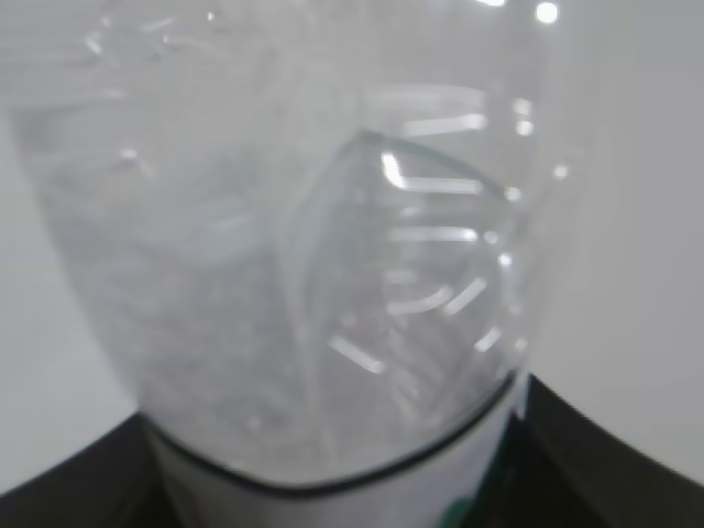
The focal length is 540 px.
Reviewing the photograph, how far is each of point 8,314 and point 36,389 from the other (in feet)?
0.174

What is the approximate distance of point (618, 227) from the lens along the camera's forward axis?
0.342 m

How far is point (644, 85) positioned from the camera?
14.63 inches

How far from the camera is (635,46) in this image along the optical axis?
15.08 inches

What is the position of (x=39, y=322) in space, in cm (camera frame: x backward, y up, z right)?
(-34.0, -4.9, -19.7)

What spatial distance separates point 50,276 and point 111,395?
0.108 m

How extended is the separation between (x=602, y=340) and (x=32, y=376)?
34.3cm

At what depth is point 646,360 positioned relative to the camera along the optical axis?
0.313 meters

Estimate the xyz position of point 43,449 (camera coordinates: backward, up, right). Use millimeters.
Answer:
(-337, -127, -193)

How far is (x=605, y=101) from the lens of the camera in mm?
371

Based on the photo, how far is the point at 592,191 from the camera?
0.351 meters

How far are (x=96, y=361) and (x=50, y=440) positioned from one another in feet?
0.205

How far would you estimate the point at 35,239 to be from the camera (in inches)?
13.06

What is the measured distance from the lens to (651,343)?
31.5cm

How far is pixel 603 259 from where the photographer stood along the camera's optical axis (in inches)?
13.25

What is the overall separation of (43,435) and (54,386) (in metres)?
0.030

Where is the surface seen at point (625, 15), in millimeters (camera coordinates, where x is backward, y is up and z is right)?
(-385, 161, 191)

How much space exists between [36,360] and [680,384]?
0.383m
